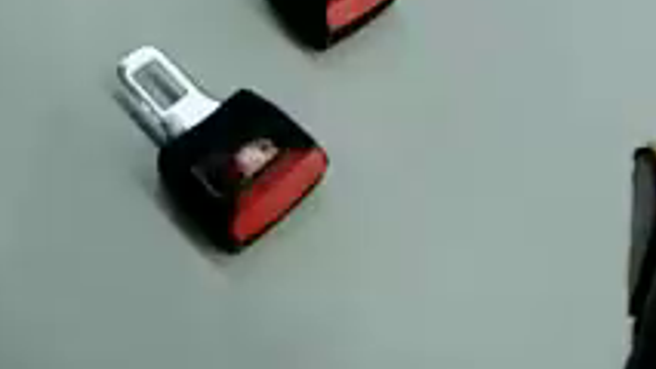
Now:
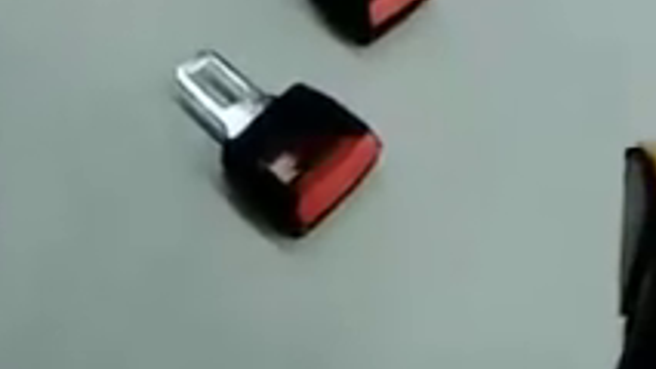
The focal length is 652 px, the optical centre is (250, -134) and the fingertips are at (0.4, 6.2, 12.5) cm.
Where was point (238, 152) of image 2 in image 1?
[175, 159]
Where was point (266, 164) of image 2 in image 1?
[202, 175]
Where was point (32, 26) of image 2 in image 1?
out of view
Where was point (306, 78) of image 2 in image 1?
[252, 84]
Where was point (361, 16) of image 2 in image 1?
[319, 21]
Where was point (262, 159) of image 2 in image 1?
[198, 169]
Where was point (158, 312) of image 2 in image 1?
[87, 325]
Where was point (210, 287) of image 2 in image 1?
[142, 302]
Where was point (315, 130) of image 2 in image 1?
[258, 141]
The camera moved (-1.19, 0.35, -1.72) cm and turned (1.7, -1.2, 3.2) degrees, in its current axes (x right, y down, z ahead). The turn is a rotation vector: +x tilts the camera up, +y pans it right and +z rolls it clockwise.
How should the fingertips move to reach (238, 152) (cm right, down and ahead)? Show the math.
Same point in image 1: (175, 159)
Lens distortion: too large to triangulate
Depth by eye ≈ 23.0 cm
Right of the camera ≈ -0.4 cm
Down from the camera ≈ 10.8 cm
Offset = (right, down, depth) − fingertips = (-0.4, 10.8, 23.0) − (0.4, 6.2, 12.5) = (-0.8, 4.6, 10.5) cm
Would closing now pinch that exact spot? no
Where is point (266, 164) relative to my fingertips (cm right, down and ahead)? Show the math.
Same point in image 1: (202, 175)
Lens distortion: noticeable, but triangulation still works here
Corrected for the turn = (202, 175) rotated by (-1.7, 1.2, -3.2) degrees = (233, 201)
Shift in y = 201 − 164 = 37 px
Pixels from centre = 201 − (-134) = 335 px
Depth = (focal length × move down − pixels from centre × move ahead) ÷ shift = (652 × 0.35 − 335 × (-1.72)) ÷ 37 = (228.2 − (-576.2)) ÷ 37 = 804.4 ÷ 37 = 21.7 cm
Right of the camera ≈ 0.6 cm
Down from the camera ≈ 10.7 cm
Offset = (right, down, depth) − fingertips = (0.6, 10.7, 21.7) − (0.4, 6.2, 12.5) = (0.2, 4.5, 9.2) cm
Would closing now pinch that exact spot? no
